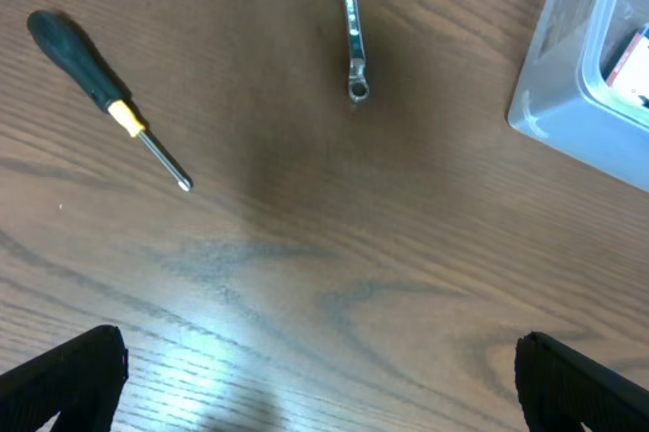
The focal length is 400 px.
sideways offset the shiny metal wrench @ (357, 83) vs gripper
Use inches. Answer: right 1.0 in
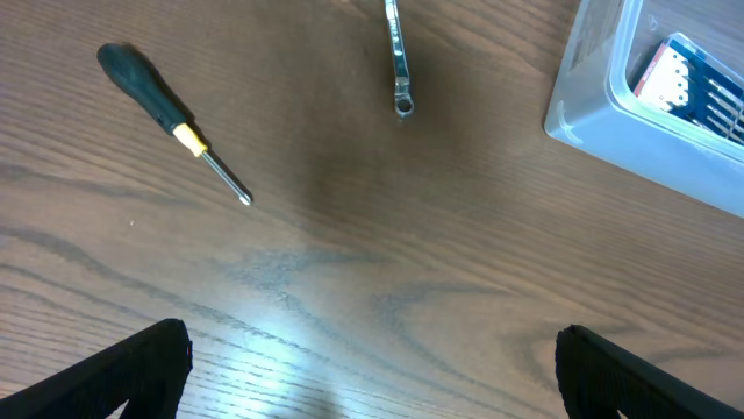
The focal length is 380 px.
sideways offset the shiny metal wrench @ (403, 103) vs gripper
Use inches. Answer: right 0.9 in
